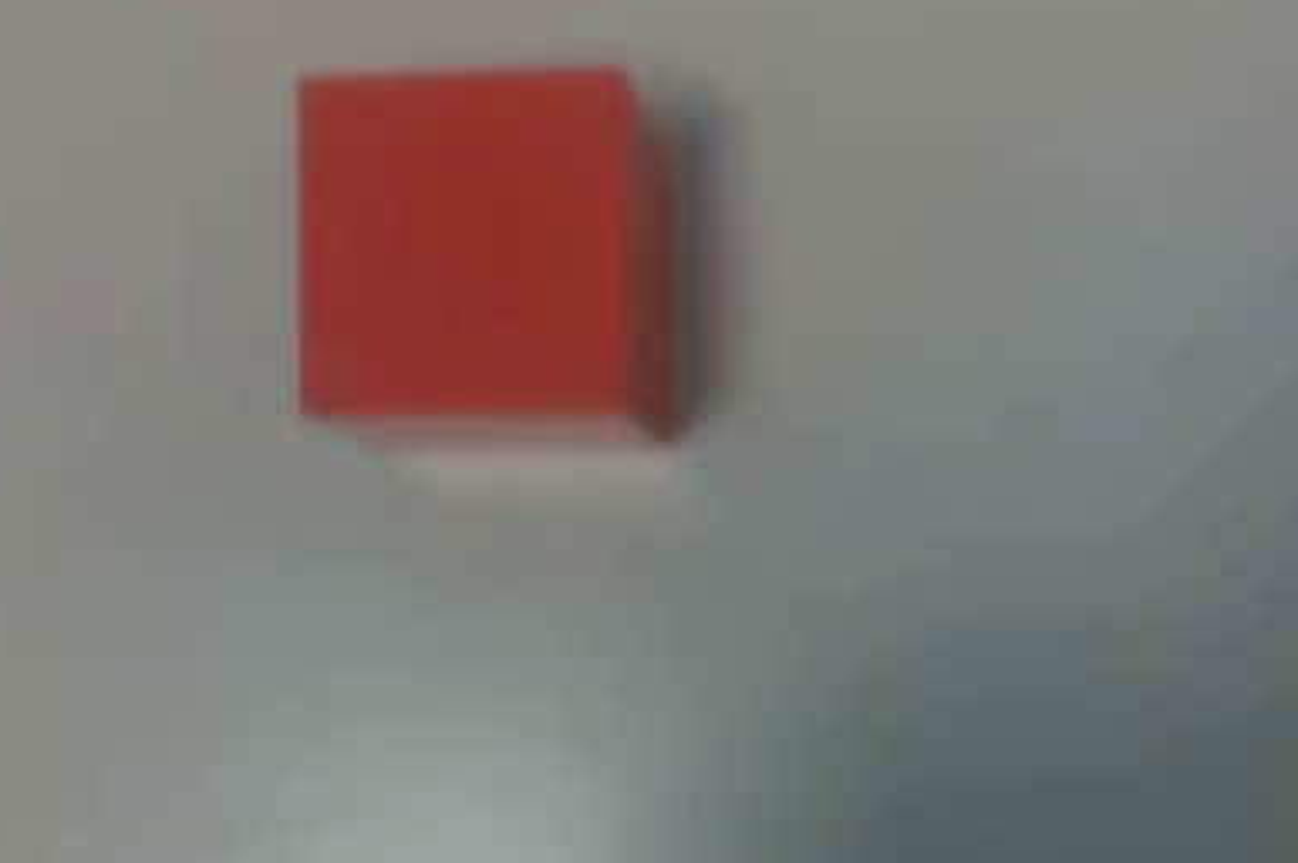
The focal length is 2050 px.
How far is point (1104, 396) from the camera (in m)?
0.275
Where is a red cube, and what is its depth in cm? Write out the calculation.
Pixel: (487, 207)
Edges: (485, 75), (485, 439)
Apparent span = 439 - 75 = 364 px
True span: about 4.3 cm
Distance from the camera = focal length * true span / apparent span = 2050 * 4.3 / 364 = 24.2 cm
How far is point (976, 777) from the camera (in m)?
0.275
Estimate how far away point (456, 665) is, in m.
0.281
